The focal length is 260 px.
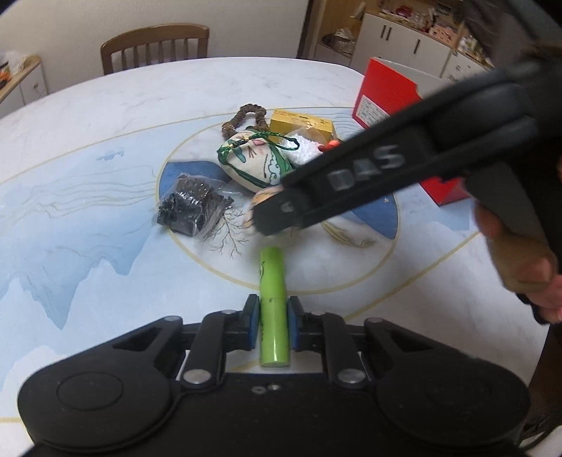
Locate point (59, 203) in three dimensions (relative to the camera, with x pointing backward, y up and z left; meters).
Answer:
(-0.191, 0.036, 0.213)

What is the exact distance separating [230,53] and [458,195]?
122.5cm

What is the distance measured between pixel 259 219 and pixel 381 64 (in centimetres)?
32.0

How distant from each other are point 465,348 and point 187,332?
22.4cm

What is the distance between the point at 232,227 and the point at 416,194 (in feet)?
0.725

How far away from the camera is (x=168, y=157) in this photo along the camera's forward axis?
9.75 inches

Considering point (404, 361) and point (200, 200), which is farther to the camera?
point (200, 200)

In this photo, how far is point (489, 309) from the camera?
7.84 inches

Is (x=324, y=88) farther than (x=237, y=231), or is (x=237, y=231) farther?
(x=324, y=88)

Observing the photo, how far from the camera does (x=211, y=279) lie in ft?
0.582

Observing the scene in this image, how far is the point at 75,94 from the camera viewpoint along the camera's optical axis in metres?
0.334

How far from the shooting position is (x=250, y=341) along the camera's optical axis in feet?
0.341

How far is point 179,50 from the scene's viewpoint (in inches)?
32.91

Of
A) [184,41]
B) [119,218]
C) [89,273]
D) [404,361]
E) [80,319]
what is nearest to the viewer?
[404,361]

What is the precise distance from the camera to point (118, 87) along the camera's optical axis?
35.0 centimetres

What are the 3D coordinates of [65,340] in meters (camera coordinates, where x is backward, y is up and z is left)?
(-0.127, -0.069, 0.146)

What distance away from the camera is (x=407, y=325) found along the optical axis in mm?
178

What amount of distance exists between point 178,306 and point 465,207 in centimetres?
36.1

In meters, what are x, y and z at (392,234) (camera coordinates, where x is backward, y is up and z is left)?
(-0.232, 0.006, -0.110)

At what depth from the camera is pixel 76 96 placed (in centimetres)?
32.9

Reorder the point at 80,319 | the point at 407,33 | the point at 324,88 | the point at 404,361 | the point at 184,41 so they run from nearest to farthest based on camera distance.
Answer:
the point at 404,361 → the point at 80,319 → the point at 324,88 → the point at 184,41 → the point at 407,33

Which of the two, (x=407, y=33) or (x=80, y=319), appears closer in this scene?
(x=80, y=319)

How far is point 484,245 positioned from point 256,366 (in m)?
0.309
